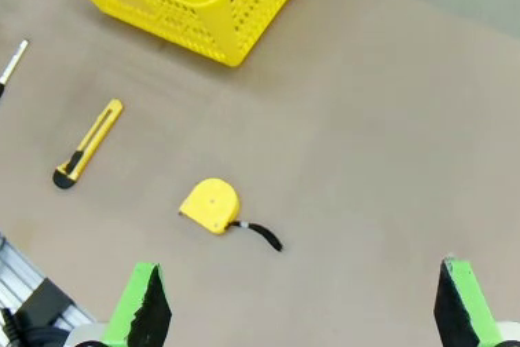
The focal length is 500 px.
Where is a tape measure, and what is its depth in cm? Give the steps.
Location: (212, 204)
Opposite edges: (193, 191), (281, 247)
Size in the image = √((281 - 193)² + (247 - 191)²) = 104 px
Physical size ≈ 12.2 cm
Distance from the camera = focal length · physical size / size in the image = 500 · 12.2 / 104 = 58.7 cm
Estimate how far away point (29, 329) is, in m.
0.659
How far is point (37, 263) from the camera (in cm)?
57.8
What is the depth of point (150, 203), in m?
0.601
